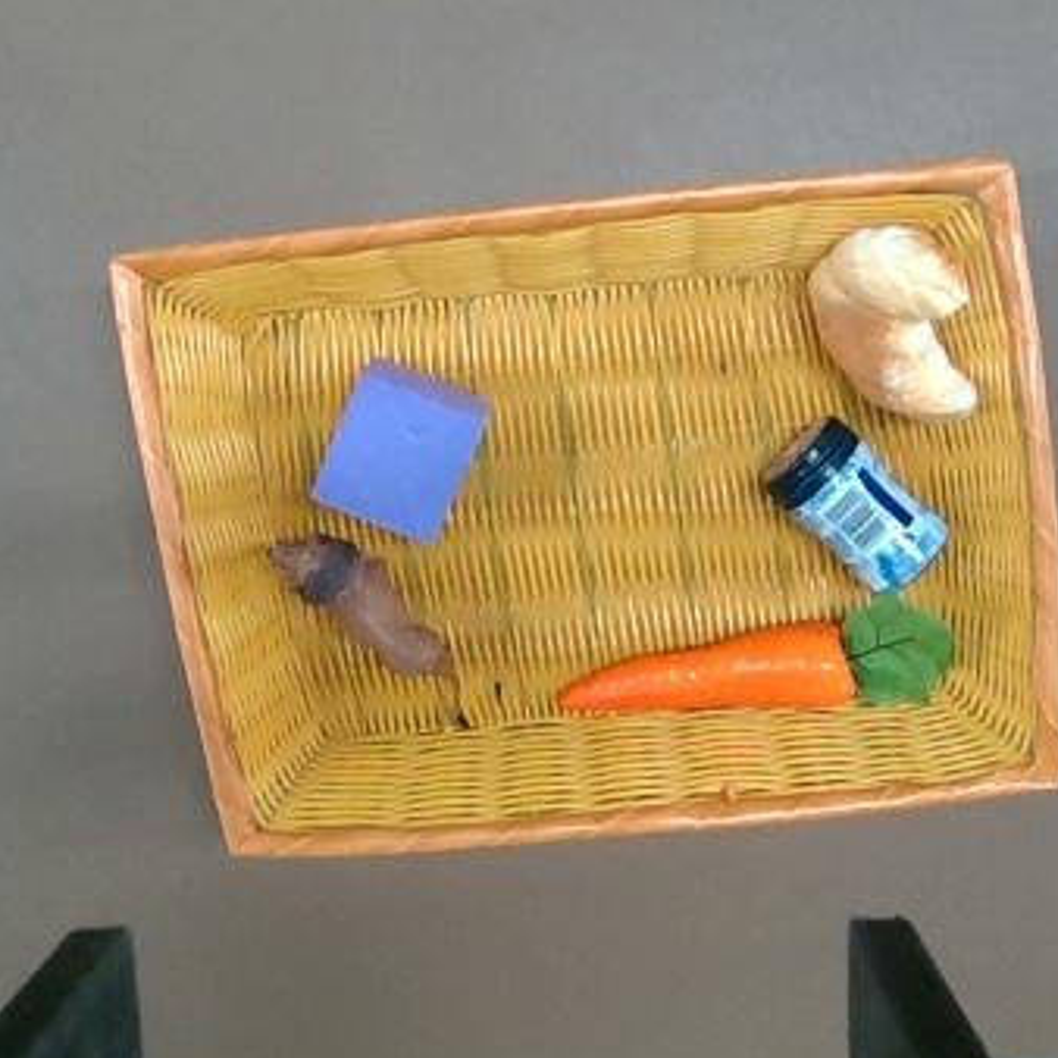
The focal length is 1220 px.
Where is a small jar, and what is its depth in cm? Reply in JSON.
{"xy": [859, 505], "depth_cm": 54.7}
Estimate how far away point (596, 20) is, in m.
0.564
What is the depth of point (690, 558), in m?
0.596
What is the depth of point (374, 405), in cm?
52.7
